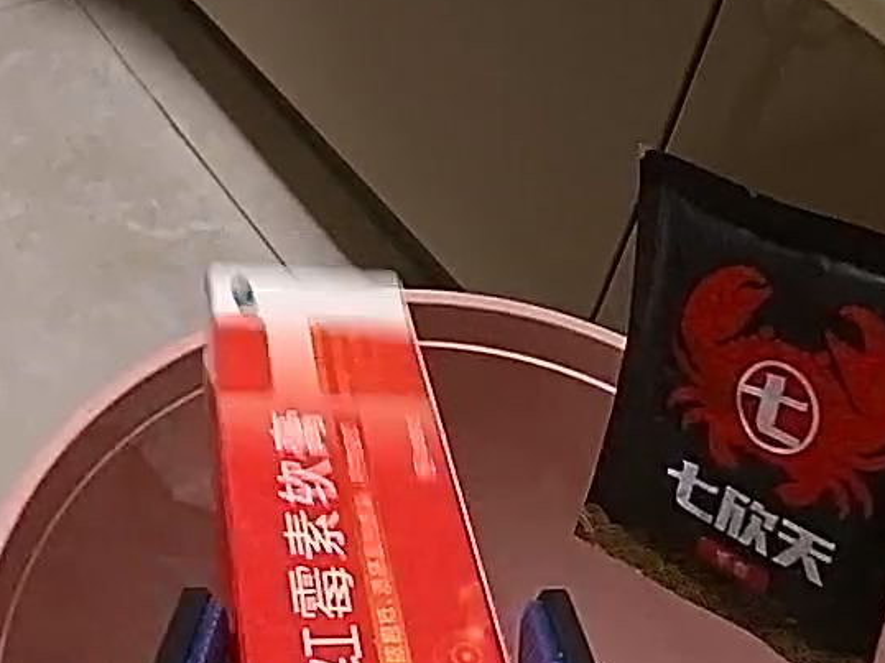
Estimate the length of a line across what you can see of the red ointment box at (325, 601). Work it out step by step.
True size ≈ 3.3 cm
Opposite edges: (229, 609), (486, 588)
Apparent size = sqrt((486 - 229)^2 + (609 - 588)^2) = 258 px
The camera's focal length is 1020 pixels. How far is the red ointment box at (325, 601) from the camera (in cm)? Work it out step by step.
Depth = focal length * true size / apparent size = 1020 * 3.3 / 258 = 13.0 cm
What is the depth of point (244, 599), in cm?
12.1
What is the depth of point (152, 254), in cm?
70.9
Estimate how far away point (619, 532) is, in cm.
20.5
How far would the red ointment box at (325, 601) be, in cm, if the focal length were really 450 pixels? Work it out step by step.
Depth = focal length * true size / apparent size = 450 * 3.3 / 258 = 5.8 cm
